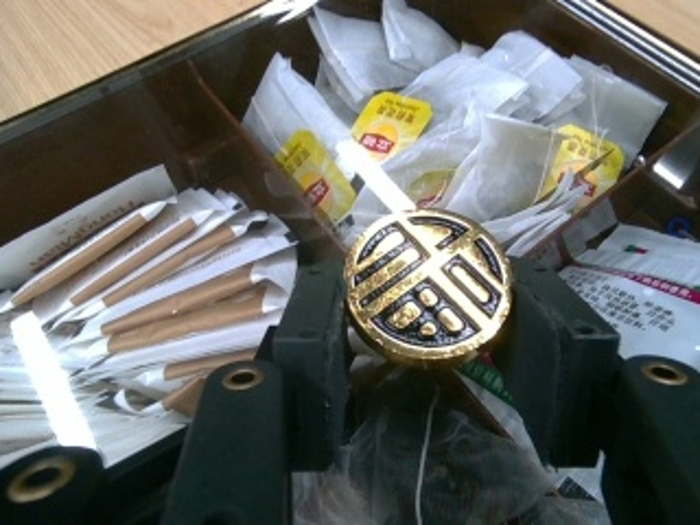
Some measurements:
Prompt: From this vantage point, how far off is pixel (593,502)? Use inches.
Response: The distance between the lens and pixel (593,502) is 3.6in.

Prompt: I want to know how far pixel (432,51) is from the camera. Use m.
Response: Along the camera's viewing axis, pixel (432,51) is 0.185m out.

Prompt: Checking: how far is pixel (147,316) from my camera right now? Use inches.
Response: Looking through the camera, pixel (147,316) is about 5.4in away.

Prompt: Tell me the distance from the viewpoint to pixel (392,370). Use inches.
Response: Along the camera's viewing axis, pixel (392,370) is 4.1in out.

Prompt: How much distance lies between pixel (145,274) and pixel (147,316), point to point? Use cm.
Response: A string stretched from pixel (145,274) to pixel (147,316) would measure 1.7cm.

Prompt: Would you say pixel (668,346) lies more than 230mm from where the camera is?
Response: No

